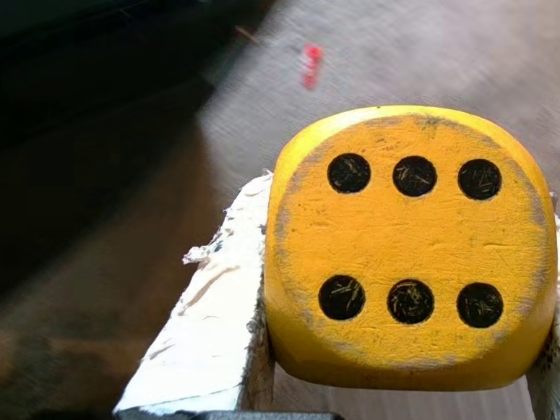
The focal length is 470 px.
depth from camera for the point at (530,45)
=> It's 27.8 inches away.
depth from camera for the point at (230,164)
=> It's 27.1 inches away.
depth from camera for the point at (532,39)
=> It's 27.9 inches away.
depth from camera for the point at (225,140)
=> It's 27.4 inches away.
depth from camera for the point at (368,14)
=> It's 28.7 inches away.
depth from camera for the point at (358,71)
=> It's 27.9 inches away.
